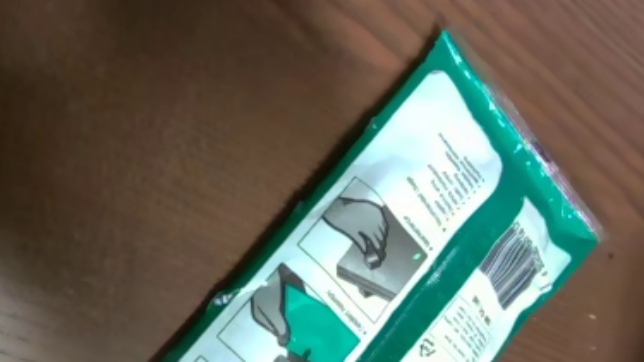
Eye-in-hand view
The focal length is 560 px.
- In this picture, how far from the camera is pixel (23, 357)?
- 18.0 cm
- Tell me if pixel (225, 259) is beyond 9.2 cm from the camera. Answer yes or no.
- Yes
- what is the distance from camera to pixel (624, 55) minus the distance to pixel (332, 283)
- 10.9 cm
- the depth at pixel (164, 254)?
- 20.5 cm
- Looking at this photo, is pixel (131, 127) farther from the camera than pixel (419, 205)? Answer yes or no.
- No
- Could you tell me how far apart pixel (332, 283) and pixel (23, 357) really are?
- 11.9 cm
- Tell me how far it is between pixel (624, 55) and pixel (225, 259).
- 25.5 cm
